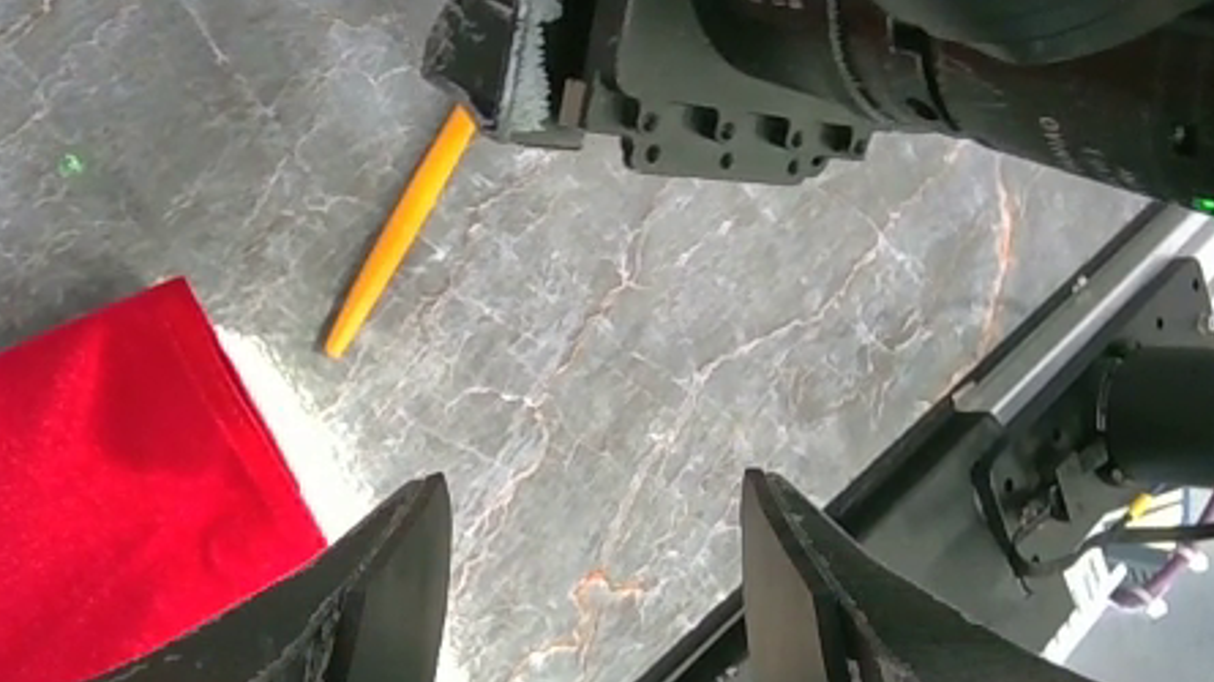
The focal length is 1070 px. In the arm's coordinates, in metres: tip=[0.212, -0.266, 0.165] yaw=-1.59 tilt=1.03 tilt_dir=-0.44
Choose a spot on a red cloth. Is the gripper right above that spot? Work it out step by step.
Red cloth: pixel (77, 497)
Spot straight below the gripper: (286, 453)
Gap right in the picture ≈ -0.046 m
Gap up in the picture ≈ -0.008 m
Picture right, in the arm's axes = (cos(yaw), sin(yaw)) = (cos(-1.59), sin(-1.59)) = (-0.019, -1.000)
Picture up, in the arm's axes = (-sin(yaw), cos(yaw)) = (1.000, -0.019)
Move = gap right * picture right + gap up * picture up = -0.046 * (-0.019, -1.000) + (-0.008) * (1.000, -0.019) = (-0.007, 0.046) m
New position = tip + move = (0.212, -0.266) + (-0.007, 0.046) = (0.205, -0.220) m
Distance to move = sqrt((-0.007)^2 + 0.046^2) = 0.047 m
Lined up (within 0.02 m)? 0.047 >= 0.02, so no
